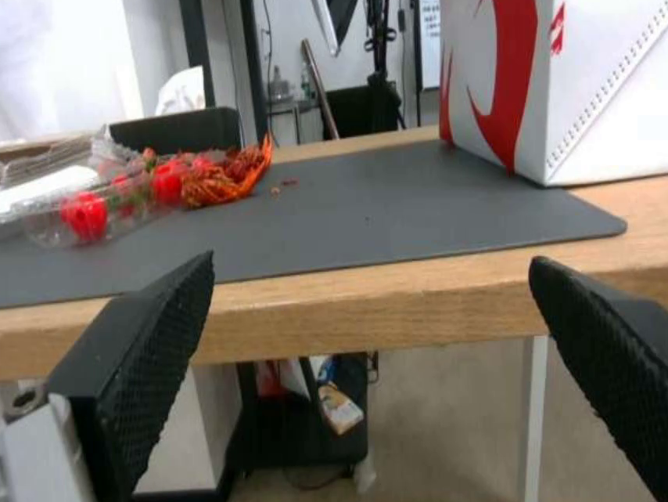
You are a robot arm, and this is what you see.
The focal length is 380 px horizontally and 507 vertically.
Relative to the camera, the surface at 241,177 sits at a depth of 15.9 in.
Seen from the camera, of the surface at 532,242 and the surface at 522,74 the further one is the surface at 522,74.
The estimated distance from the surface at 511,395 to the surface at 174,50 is 53.2 in.
